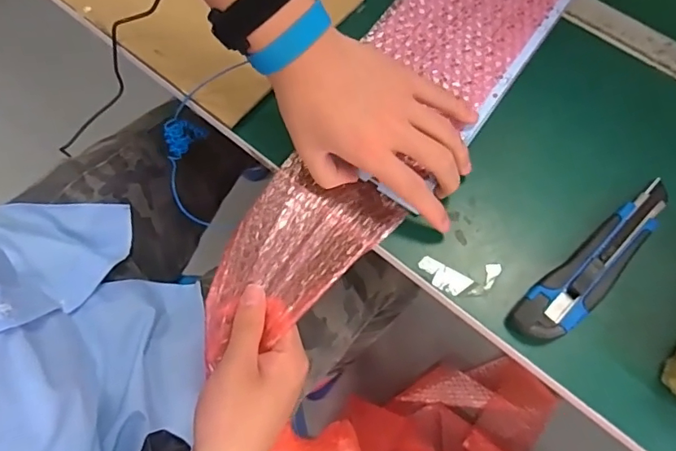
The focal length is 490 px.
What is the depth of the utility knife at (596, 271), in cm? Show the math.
Opposite edges: (511, 332), (666, 190)
Actual size across the line of sight ≈ 16.5 cm
Apparent size = sqrt((666 - 511)^2 + (332 - 190)^2) = 210 px
Distance = focal length * actual size / apparent size = 490 * 16.5 / 210 = 38.5 cm
